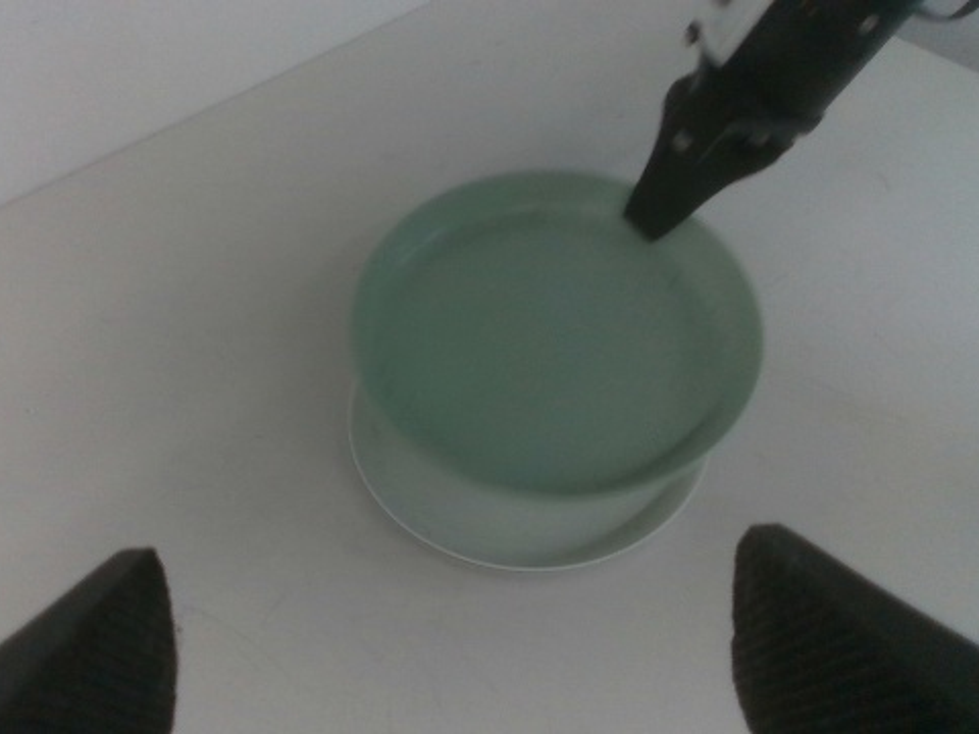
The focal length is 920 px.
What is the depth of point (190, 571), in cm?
46.2
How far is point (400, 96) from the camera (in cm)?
74.4
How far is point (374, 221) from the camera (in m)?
0.64
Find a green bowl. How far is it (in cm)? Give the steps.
Location: (559, 335)
Edges: (357, 371), (757, 371)
Size in the image = 757 − 357 = 400 px
Physical size ≈ 17.7 cm
Distance = focal length × physical size ÷ size in the image = 920 × 17.7 ÷ 400 = 40.7 cm
